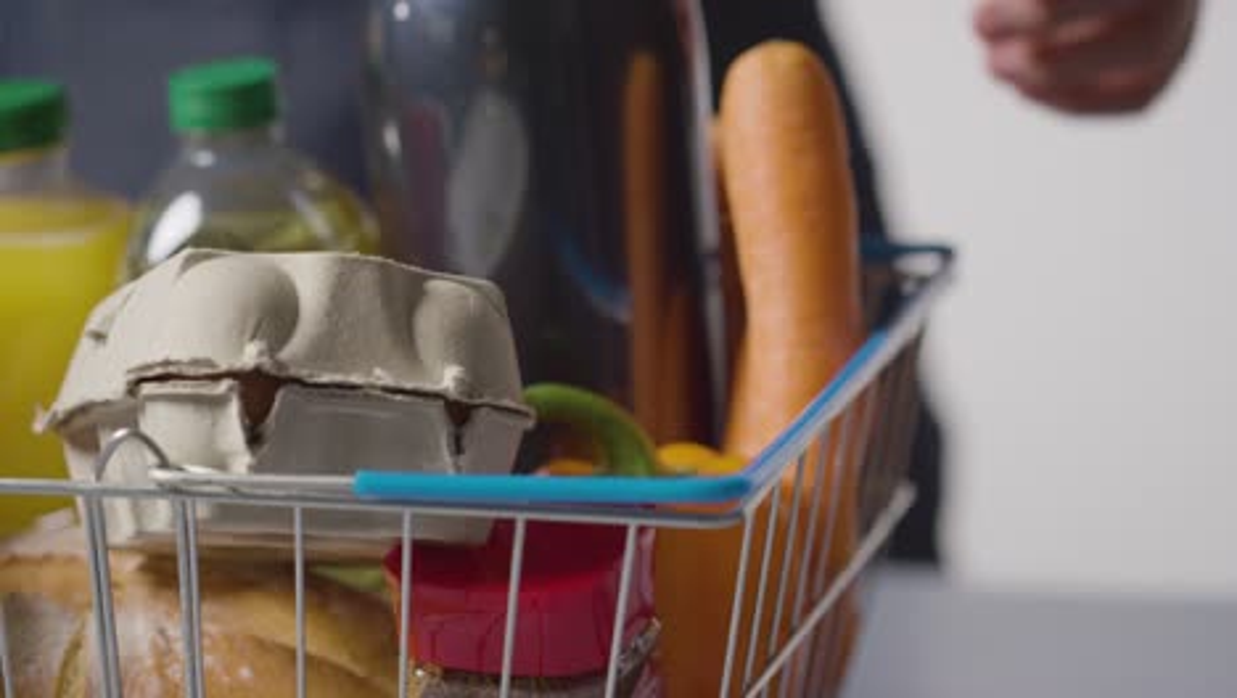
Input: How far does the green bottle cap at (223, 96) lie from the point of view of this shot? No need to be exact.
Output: The green bottle cap at (223, 96) appears at a camera distance of 919 mm.
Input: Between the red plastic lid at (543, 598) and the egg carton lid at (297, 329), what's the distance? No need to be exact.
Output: Straight-line distance, the red plastic lid at (543, 598) to the egg carton lid at (297, 329): 102 mm.
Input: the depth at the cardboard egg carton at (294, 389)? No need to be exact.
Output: The cardboard egg carton at (294, 389) sits 749 mm from the camera.
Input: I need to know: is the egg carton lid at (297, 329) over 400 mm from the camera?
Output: Yes
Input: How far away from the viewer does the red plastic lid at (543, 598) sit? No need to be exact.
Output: The estimated depth of the red plastic lid at (543, 598) from the camera is 767 mm.
